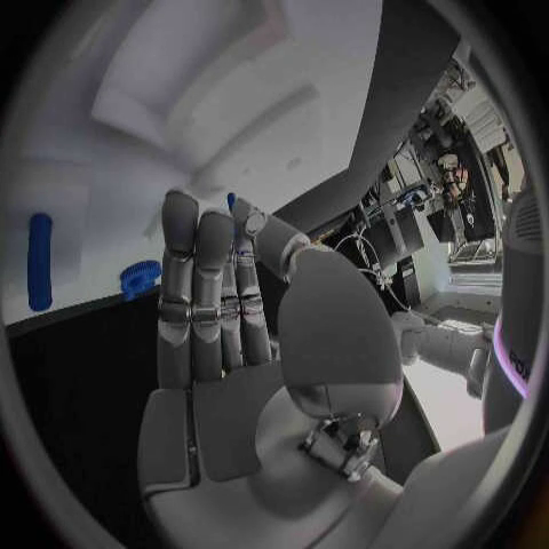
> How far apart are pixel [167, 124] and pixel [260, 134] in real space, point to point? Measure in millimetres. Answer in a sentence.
The straight-line distance between pixel [167, 124] and pixel [260, 134] is 63 mm.
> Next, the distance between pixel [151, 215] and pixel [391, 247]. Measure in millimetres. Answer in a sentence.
The direct distance between pixel [151, 215] and pixel [391, 247] works out to 1386 mm.
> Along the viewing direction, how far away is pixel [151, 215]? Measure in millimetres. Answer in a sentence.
Measured from the camera, pixel [151, 215] is 109 mm away.
